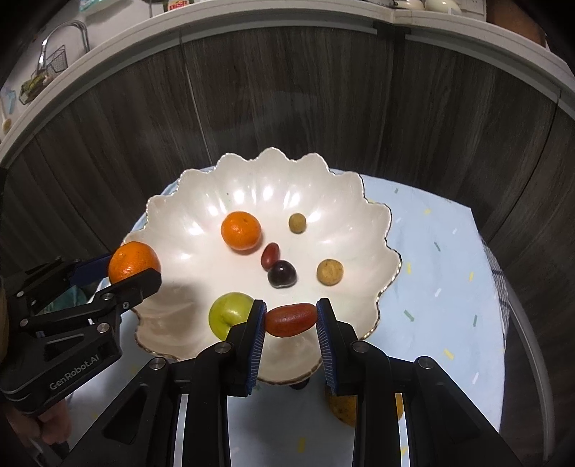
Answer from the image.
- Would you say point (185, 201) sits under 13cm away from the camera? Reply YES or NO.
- NO.
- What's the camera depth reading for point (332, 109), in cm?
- 41.9cm.
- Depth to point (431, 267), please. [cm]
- 23.5cm.
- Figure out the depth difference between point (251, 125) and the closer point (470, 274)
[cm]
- 18.6cm.
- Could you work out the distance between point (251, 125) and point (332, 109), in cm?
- 18.5cm.
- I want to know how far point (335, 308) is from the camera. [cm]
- 20.1cm.
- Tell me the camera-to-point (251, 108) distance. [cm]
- 37.2cm.
